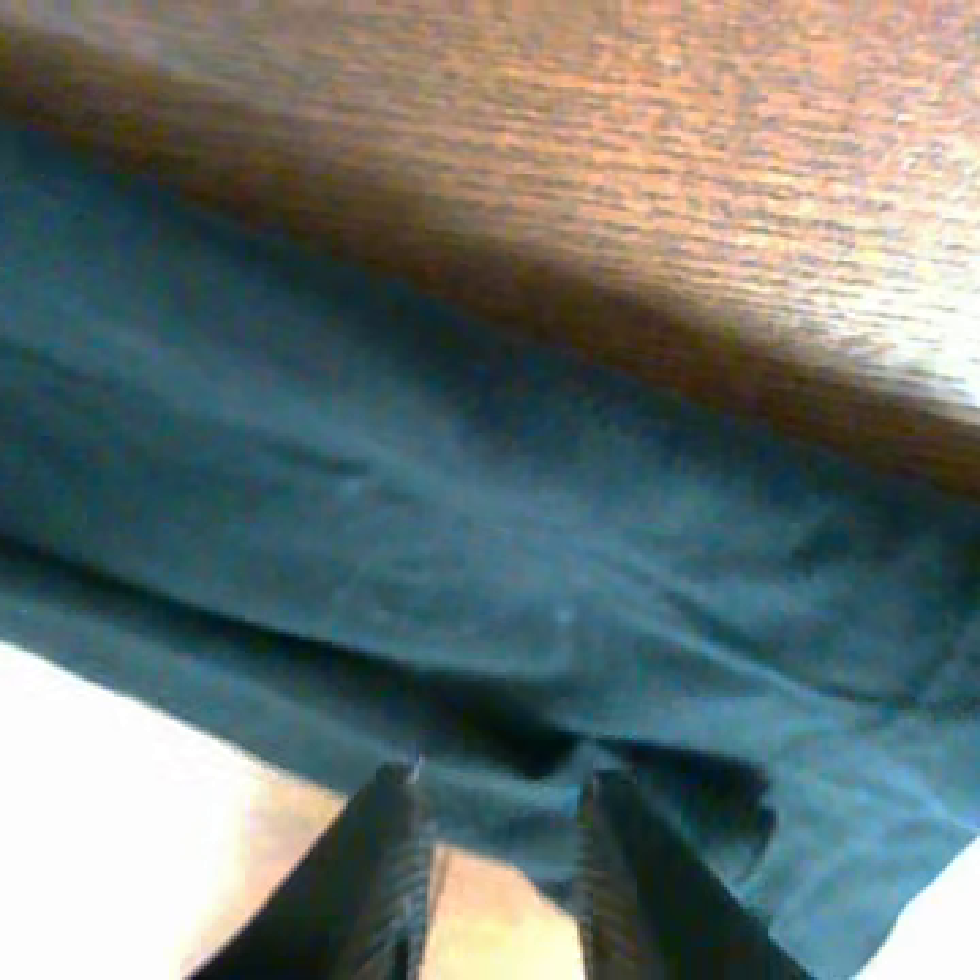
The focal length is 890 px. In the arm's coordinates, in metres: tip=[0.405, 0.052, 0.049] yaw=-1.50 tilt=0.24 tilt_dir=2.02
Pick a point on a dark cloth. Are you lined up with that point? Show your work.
Dark cloth: pixel (357, 529)
Spot straight below the gripper: (567, 570)
Offset right in the image ≈ -0.035 m
Offset up in the image ≈ 0.000 m
Image right, in the arm's axes = (cos(yaw), sin(yaw)) = (cos(-1.50), sin(-1.50)) = (0.071, -0.997)
Image up, in the arm's axes = (-sin(yaw), cos(yaw)) = (0.997, 0.071)
Move = offset right × image right + offset up × image up = -0.035 × (0.071, -0.997) + 0.000 × (0.997, 0.071) = (-0.002, 0.035) m
Target = tip + move = (0.405, 0.052) + (-0.002, 0.035) = (0.403, 0.087) m
Length of the move = √((-0.002)² + 0.035²) = 0.035 m
Lined up (within 0.02 m)? 0.035 ≥ 0.02, so no
